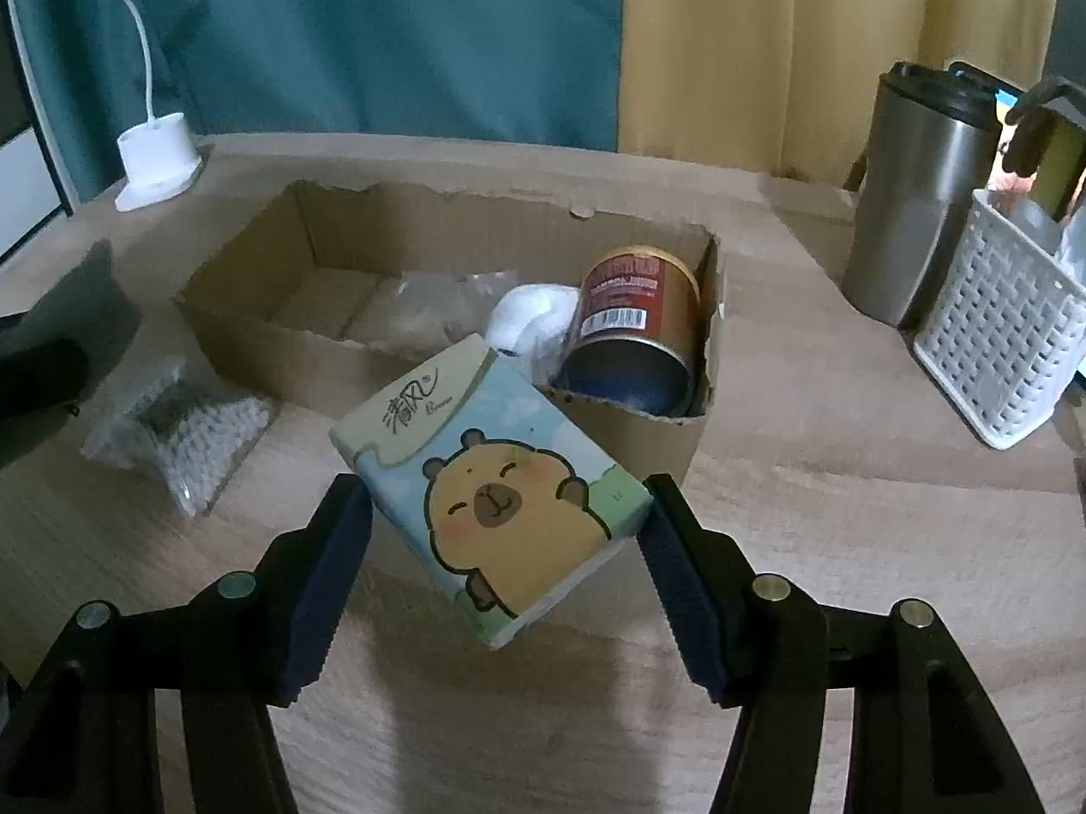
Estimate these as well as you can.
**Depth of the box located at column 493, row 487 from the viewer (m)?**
Around 0.11 m

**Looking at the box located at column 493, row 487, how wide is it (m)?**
Around 0.04 m

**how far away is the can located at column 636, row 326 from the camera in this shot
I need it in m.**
Around 0.19 m

